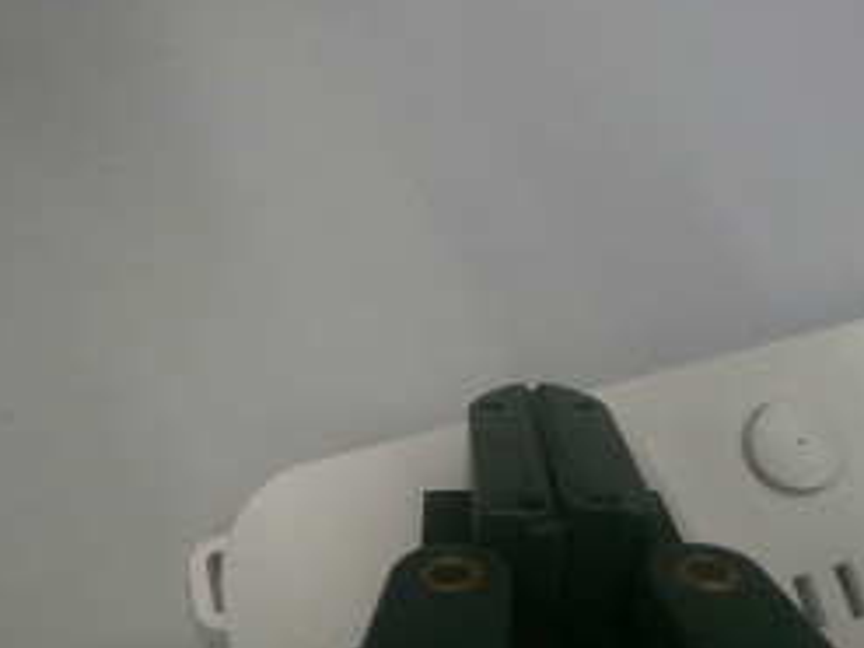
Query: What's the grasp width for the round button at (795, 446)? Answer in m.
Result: approx. 0.014 m
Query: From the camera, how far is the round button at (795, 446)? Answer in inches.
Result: approx. 4.5 in
